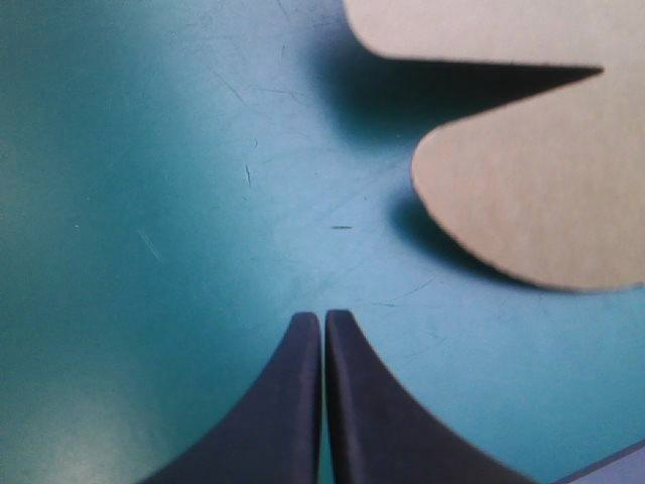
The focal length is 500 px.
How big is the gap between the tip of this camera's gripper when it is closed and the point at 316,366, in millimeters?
28

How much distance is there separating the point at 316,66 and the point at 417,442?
235 millimetres

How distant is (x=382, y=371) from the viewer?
8.8 cm

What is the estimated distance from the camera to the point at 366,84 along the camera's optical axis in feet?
0.892

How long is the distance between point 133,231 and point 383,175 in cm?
12.7

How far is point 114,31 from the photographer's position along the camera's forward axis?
0.890ft

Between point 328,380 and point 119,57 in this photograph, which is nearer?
point 328,380

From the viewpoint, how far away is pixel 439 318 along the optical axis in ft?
0.778

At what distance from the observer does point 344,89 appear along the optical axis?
0.885 feet

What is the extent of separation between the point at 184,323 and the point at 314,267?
2.58 inches

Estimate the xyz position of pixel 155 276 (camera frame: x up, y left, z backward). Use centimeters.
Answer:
(-2.8, 7.7, -23.6)

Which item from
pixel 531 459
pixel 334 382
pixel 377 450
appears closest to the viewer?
pixel 377 450

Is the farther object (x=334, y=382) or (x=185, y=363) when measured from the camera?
(x=185, y=363)

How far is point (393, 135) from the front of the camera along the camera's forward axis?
0.864 feet

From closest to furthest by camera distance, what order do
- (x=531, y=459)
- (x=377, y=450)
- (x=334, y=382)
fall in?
(x=377, y=450), (x=334, y=382), (x=531, y=459)

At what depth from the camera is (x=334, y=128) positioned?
0.262m

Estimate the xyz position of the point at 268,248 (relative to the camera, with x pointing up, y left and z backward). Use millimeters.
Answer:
(-15, 24, -242)

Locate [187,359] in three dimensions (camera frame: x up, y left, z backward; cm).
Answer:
(-6.4, 5.9, -22.7)

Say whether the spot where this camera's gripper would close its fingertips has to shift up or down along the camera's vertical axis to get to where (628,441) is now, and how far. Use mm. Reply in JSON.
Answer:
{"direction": "down", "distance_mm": 70}

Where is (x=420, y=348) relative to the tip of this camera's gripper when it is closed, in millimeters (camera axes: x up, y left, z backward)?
(-30, -46, -113)

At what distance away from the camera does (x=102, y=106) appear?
0.850ft

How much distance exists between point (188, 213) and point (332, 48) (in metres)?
0.120

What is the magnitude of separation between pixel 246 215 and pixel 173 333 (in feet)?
0.212

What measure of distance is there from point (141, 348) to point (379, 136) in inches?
6.13

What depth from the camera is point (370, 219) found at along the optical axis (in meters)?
0.249

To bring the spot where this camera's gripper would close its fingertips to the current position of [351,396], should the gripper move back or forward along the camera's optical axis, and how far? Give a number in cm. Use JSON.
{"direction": "back", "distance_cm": 4.0}
